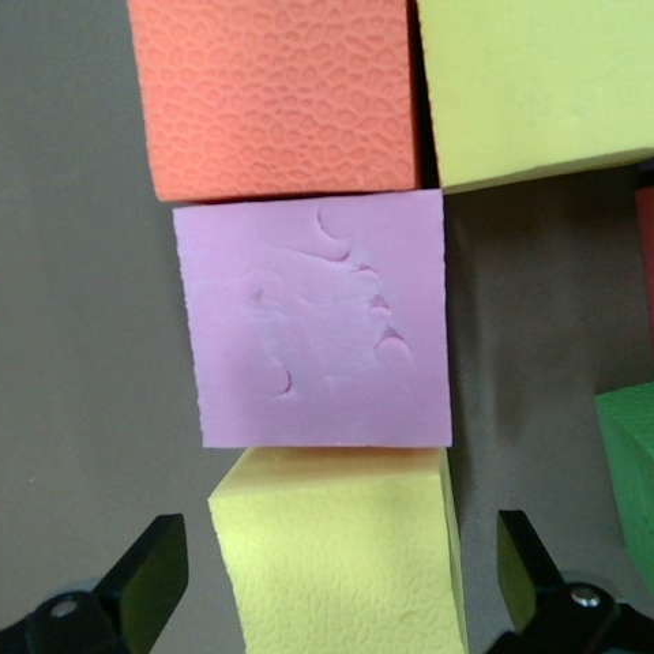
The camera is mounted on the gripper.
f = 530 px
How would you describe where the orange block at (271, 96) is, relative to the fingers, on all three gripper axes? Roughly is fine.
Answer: Left: 12 millimeters, up: 115 millimeters, back: 39 millimeters
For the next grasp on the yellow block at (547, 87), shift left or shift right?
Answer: Right
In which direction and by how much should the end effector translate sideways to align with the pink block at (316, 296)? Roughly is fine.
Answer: Left: 3 millimeters
